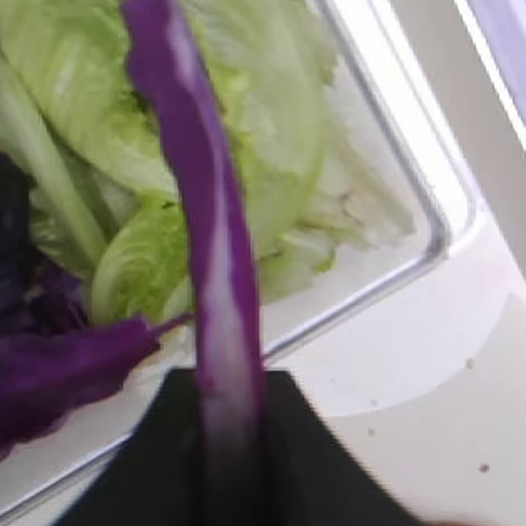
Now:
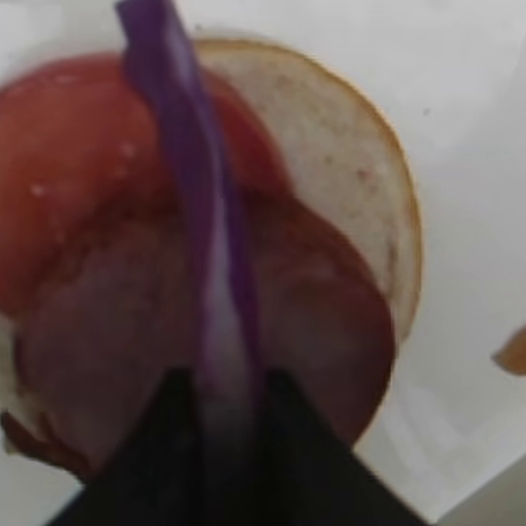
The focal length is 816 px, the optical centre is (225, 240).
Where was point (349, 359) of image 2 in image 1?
out of view
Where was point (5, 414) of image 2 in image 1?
out of view
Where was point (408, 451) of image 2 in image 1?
out of view
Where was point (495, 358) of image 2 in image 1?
out of view
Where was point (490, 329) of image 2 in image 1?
out of view
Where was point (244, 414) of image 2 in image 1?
on the gripper
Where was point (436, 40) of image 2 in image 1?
out of view
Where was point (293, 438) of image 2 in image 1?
on the gripper
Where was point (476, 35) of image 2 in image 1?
out of view
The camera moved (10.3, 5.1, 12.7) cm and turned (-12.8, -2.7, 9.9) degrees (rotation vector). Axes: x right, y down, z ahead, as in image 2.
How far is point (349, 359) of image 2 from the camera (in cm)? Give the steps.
In image 1: out of view, so can't triangulate
Depth ~ 13.1 cm
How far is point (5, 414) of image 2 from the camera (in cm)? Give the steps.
In image 1: out of view, so can't triangulate
Depth ~ 14.2 cm
